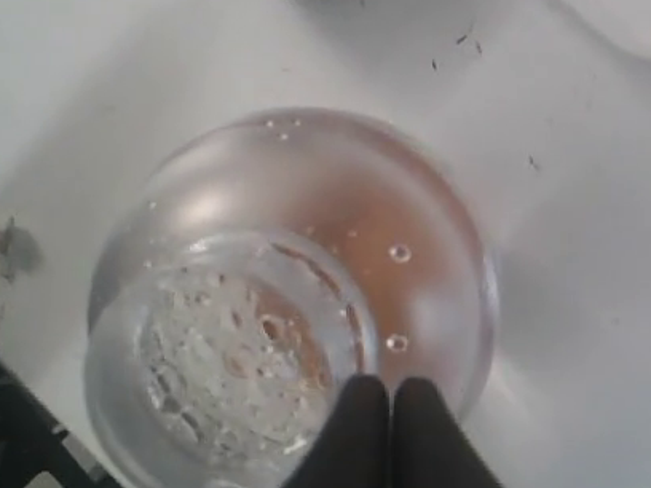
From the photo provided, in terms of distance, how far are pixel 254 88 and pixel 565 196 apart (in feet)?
0.46

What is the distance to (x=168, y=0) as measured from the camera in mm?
353

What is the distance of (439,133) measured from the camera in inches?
12.71

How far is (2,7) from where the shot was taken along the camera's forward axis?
373 millimetres

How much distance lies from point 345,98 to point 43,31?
14.3 cm

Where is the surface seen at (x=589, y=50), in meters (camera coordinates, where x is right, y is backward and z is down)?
(0.105, -0.309, -0.077)

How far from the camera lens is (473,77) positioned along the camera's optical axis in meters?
0.32

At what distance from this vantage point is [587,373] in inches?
12.11

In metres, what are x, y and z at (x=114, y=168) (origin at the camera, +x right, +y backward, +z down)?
(-0.094, -0.359, -0.034)

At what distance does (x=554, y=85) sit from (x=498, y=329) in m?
0.10

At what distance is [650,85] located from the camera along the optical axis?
0.994ft

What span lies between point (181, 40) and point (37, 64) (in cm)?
6.9

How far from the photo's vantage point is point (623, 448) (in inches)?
11.98

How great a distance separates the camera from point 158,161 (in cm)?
35.3

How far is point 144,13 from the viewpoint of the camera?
1.167 ft

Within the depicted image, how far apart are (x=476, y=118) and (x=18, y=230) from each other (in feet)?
0.69

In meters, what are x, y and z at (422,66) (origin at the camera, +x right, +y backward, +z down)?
(0.040, -0.325, -0.074)
